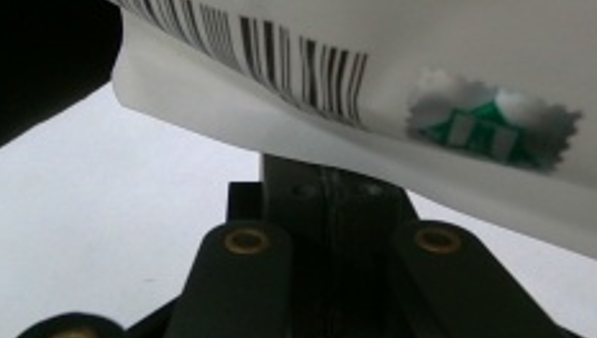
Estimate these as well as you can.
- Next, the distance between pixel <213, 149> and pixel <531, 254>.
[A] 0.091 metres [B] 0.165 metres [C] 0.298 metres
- [B] 0.165 metres
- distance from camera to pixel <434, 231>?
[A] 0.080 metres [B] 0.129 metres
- [A] 0.080 metres
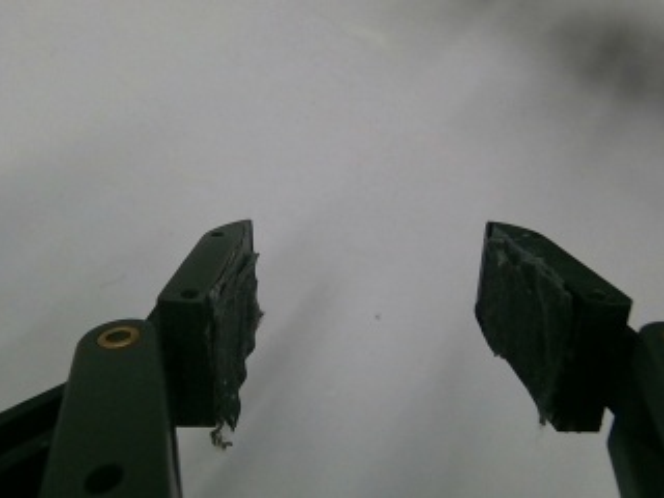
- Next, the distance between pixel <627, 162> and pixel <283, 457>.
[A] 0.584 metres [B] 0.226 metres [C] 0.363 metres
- [B] 0.226 metres
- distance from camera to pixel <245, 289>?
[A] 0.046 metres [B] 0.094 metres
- [B] 0.094 metres
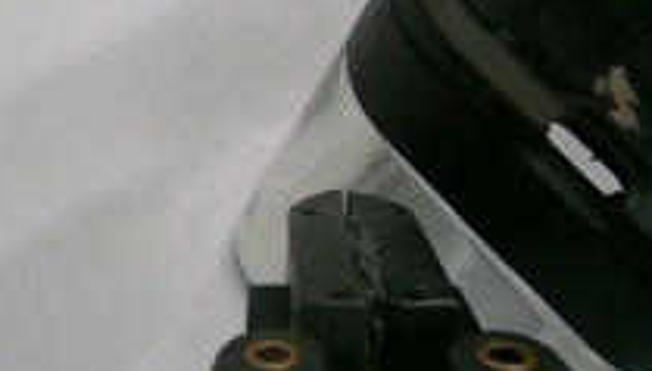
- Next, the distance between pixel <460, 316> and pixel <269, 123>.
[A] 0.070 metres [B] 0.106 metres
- [B] 0.106 metres
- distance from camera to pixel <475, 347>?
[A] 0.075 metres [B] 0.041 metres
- [A] 0.075 metres
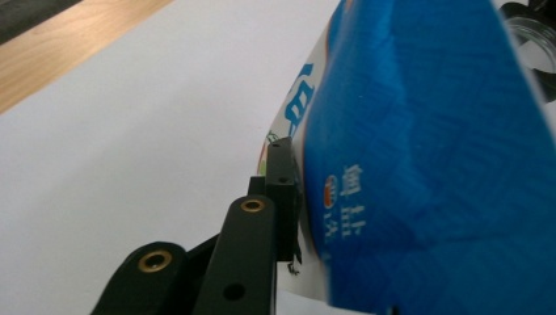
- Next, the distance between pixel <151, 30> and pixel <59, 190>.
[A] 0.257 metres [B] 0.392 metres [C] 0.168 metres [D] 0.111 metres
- [C] 0.168 metres
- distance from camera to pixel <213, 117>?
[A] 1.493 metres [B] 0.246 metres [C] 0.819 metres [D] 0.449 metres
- [B] 0.246 metres
